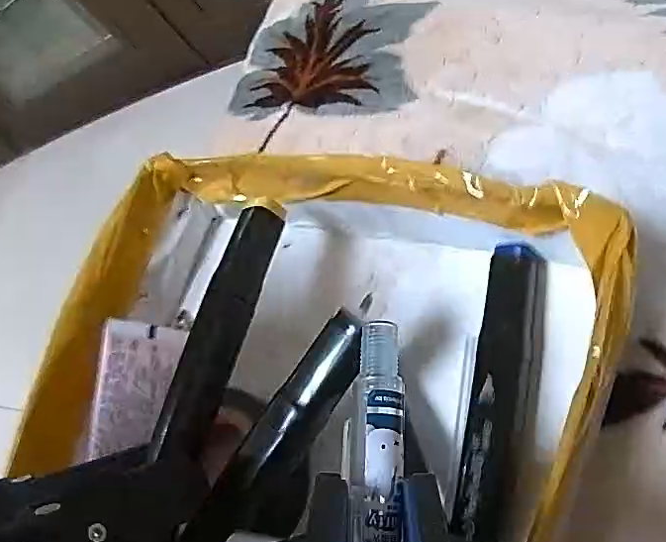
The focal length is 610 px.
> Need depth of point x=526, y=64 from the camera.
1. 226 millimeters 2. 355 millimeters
1
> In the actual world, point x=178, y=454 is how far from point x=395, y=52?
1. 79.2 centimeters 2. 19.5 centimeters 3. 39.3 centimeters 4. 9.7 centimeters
2
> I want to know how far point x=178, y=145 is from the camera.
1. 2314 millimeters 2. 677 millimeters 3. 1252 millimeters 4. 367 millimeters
3
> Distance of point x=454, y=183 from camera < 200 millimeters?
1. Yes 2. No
1
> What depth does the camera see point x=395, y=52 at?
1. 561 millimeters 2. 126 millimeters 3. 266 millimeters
3
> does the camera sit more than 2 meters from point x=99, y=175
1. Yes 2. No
2
